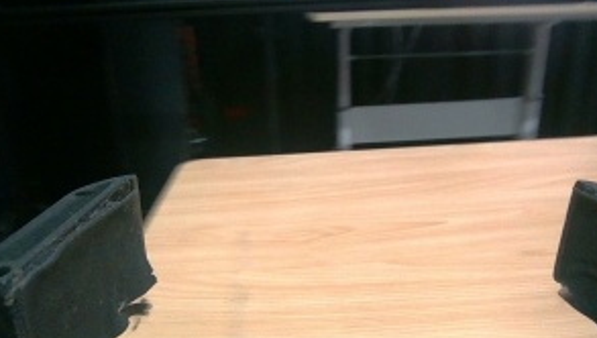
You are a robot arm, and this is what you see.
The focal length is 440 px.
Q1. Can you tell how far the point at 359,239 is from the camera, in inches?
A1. about 12.9 inches

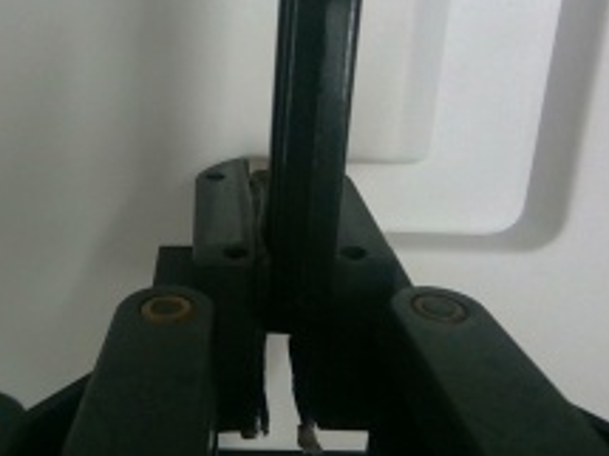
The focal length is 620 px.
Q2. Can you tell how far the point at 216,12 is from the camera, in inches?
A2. about 6.3 inches

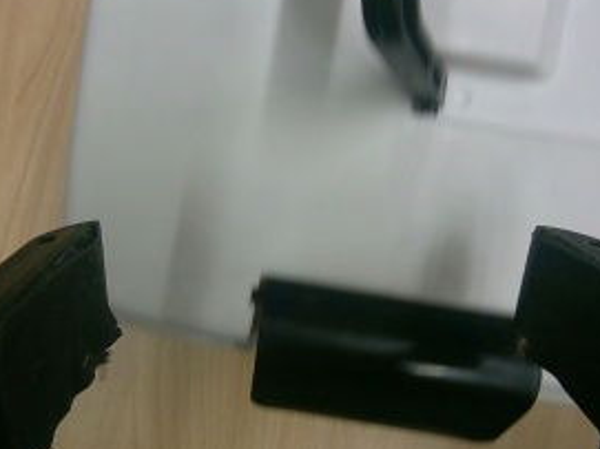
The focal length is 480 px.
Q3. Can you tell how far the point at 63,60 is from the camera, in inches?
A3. about 10.1 inches

